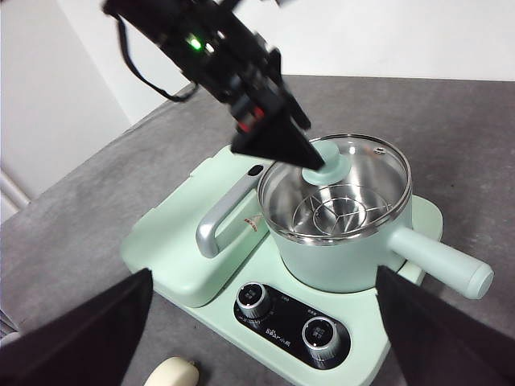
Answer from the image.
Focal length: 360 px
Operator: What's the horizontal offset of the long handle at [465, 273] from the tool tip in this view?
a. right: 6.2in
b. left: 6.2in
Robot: a. right: 6.2in
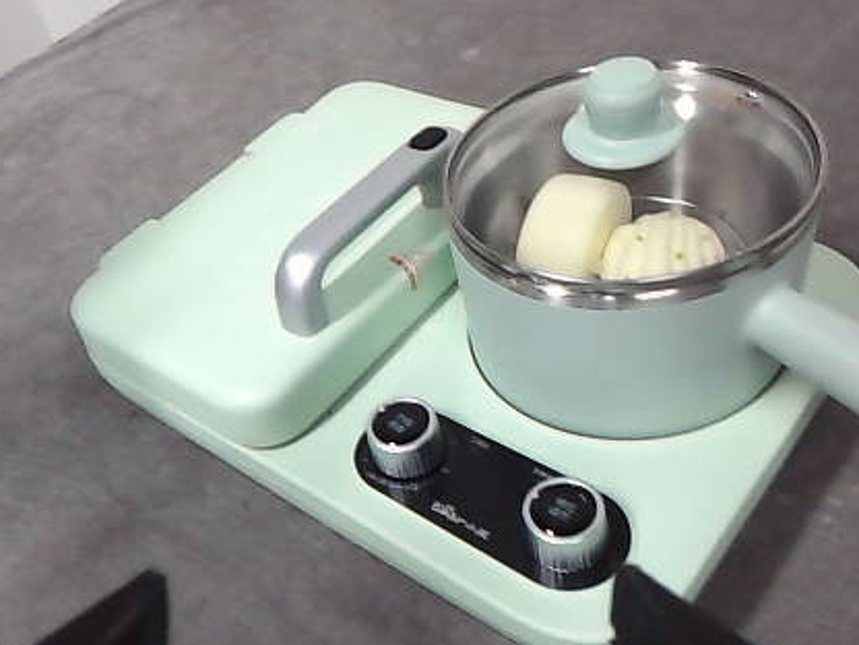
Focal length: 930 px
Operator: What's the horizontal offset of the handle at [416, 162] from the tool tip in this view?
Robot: right: 0.6in
